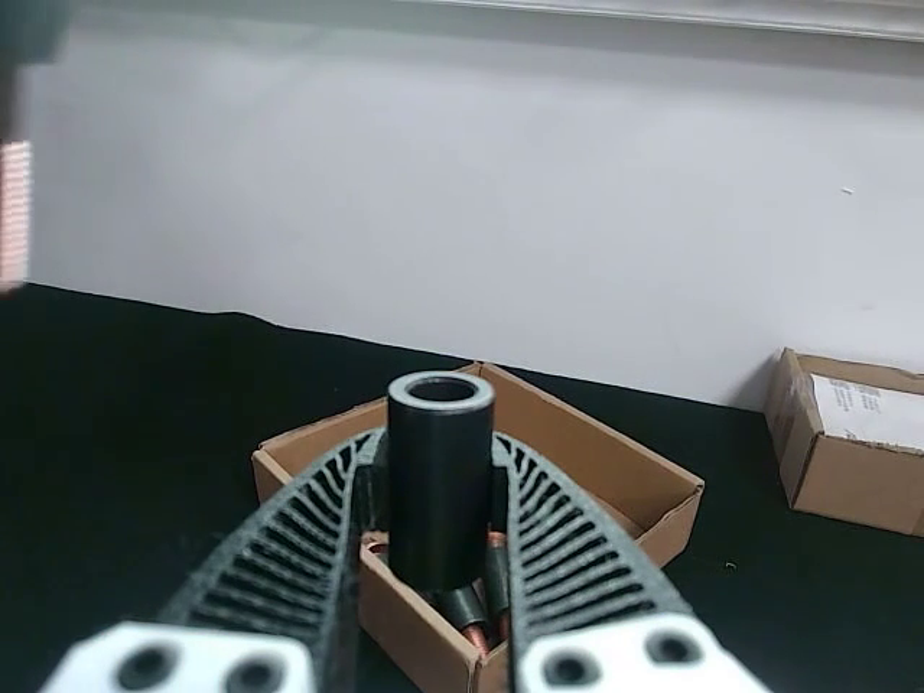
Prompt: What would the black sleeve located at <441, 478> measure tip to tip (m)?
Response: I'd put the black sleeve located at <441, 478> at 0.041 metres.

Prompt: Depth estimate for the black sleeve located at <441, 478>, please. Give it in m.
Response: About 0.114 metres.

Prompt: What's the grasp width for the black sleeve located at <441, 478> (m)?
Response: The black sleeve located at <441, 478>: about 0.018 metres.

